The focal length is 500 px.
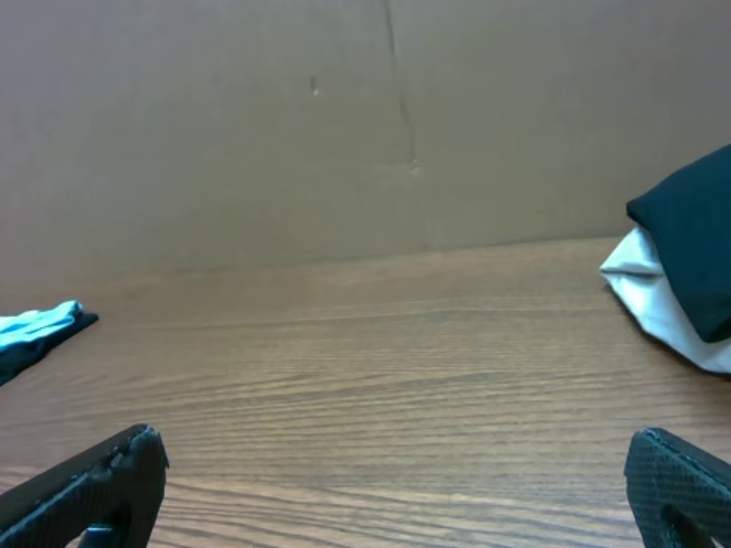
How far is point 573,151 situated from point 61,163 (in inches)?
27.07

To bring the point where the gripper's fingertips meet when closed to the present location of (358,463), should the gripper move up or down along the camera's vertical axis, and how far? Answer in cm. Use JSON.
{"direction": "down", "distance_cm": 9.7}

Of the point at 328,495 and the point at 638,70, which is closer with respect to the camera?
the point at 328,495

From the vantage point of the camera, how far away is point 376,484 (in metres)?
0.324

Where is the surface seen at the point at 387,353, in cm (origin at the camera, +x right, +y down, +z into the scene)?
(2.1, 7.3, 45.5)

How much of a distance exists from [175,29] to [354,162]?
0.255 m

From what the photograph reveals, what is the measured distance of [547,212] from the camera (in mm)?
581

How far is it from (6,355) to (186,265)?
0.248 metres

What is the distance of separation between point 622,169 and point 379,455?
417 millimetres

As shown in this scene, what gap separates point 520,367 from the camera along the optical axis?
0.396 m

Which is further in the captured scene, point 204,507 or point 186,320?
point 186,320

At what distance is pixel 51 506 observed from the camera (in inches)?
2.66

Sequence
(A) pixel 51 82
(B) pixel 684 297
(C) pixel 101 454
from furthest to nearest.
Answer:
(A) pixel 51 82
(B) pixel 684 297
(C) pixel 101 454

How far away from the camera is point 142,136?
66.5 centimetres

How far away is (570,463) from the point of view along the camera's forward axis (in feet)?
0.993

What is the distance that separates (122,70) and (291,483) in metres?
0.549

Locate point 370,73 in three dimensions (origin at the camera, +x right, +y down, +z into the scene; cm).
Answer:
(0.7, -22.4, 55.2)

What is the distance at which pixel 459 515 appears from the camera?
289mm

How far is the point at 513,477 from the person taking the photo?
304 millimetres

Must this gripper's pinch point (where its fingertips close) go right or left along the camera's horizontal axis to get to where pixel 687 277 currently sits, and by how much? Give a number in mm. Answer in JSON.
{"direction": "right", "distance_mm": 204}

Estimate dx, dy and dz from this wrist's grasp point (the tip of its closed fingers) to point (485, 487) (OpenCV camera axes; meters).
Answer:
(0.069, 0.098, 0.207)

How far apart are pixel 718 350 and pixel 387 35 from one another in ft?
1.412

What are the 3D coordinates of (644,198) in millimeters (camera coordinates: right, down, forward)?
(229, -62, 389)

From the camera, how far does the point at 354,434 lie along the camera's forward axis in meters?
0.370

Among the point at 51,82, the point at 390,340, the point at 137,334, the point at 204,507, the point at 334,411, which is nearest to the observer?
the point at 204,507

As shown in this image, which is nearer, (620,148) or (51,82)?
(620,148)

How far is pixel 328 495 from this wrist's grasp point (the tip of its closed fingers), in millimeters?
256
